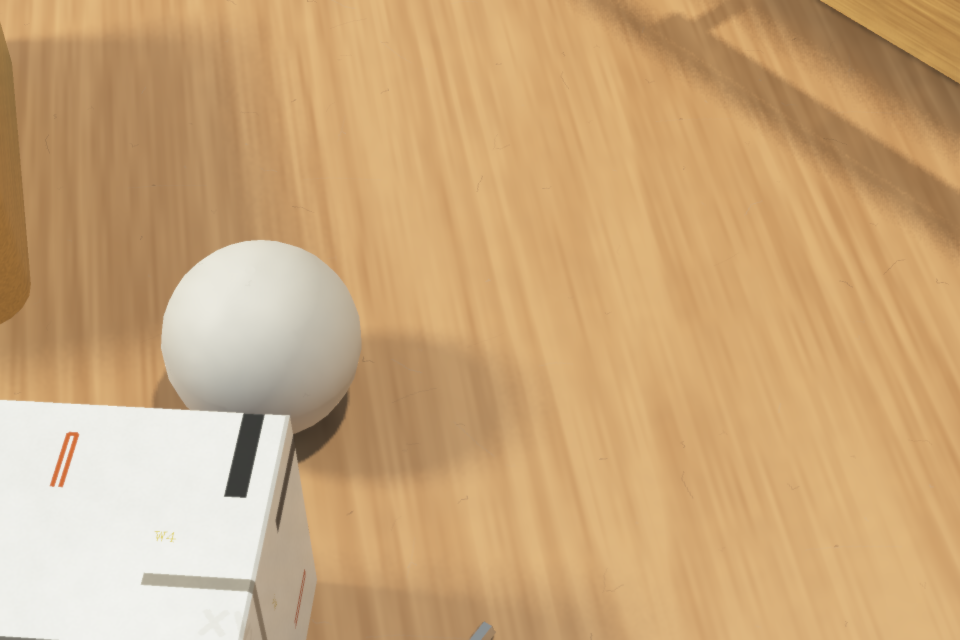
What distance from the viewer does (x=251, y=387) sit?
442mm

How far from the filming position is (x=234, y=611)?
0.360 metres

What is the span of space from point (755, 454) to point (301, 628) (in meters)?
0.132

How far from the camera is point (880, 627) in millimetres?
432

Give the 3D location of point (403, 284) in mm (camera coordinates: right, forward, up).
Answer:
(-23, 515, 11)

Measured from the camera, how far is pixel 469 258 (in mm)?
522

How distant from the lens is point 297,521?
16.23 inches

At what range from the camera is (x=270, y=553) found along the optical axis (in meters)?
0.381

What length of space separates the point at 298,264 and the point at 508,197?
10.7 cm

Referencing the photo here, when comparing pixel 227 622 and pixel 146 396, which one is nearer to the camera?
pixel 227 622

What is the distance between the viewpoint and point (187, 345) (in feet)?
1.460

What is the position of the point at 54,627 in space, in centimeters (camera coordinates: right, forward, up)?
(-8.8, 35.8, -6.3)

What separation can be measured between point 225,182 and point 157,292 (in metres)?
0.050

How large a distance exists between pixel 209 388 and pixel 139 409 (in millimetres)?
49

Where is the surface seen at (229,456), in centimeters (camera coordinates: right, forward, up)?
(-5.6, 38.7, -3.0)

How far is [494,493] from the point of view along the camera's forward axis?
1.518ft

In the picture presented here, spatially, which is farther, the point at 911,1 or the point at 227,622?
the point at 911,1

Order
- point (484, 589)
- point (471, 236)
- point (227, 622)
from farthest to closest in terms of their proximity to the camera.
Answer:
point (471, 236) → point (484, 589) → point (227, 622)

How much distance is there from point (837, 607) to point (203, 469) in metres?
0.164

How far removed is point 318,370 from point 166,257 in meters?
0.100

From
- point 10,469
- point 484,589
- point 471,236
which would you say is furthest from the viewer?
point 471,236

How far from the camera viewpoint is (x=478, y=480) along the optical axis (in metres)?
0.466

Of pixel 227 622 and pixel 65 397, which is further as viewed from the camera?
pixel 65 397
